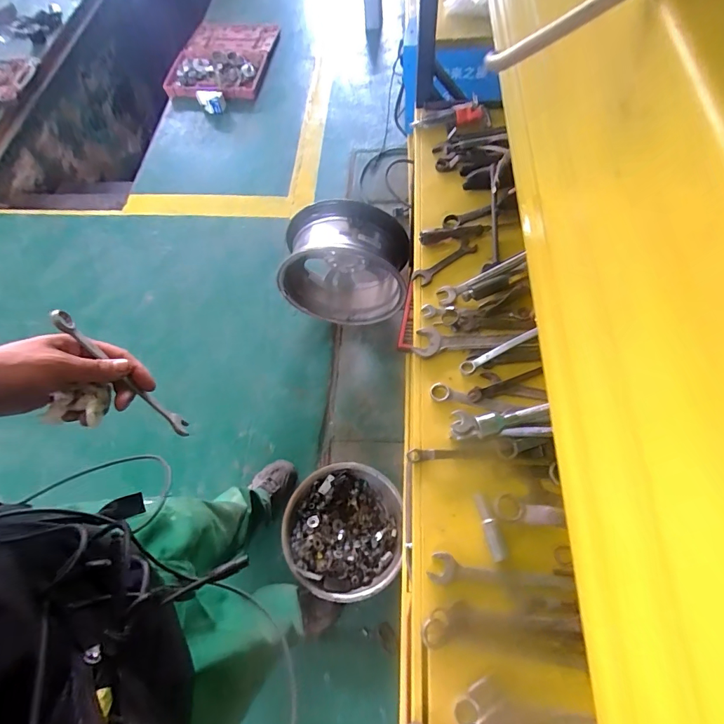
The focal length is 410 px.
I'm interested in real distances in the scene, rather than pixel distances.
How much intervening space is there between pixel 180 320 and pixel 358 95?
4.841 ft

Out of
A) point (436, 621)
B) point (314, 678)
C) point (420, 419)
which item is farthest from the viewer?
point (314, 678)

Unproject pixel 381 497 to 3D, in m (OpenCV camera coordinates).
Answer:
(0.060, 0.410, 1.241)

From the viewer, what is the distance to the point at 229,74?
2108 millimetres

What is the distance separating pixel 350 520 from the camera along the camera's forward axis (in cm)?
122.4

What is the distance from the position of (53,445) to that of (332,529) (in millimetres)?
1019

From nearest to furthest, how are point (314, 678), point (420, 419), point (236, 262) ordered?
point (420, 419) → point (314, 678) → point (236, 262)

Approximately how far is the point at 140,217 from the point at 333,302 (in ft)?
3.16

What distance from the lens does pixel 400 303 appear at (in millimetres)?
1411

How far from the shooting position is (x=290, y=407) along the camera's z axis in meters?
1.40

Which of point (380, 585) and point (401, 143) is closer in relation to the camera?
point (380, 585)

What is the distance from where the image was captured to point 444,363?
0.60 meters

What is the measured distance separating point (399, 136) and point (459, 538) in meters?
1.83

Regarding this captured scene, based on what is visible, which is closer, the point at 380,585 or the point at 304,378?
the point at 380,585

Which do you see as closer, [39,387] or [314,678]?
[39,387]

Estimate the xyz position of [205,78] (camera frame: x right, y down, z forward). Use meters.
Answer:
(-0.816, -1.474, 2.137)

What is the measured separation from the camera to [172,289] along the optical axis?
1627 millimetres

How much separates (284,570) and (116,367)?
39.15 inches

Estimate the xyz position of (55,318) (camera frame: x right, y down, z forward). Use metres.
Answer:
(-0.286, -0.041, 0.383)

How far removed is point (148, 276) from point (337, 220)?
0.91 m

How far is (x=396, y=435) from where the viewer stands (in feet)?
4.31

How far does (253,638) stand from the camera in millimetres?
586

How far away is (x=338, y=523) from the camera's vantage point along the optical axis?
1.21 meters
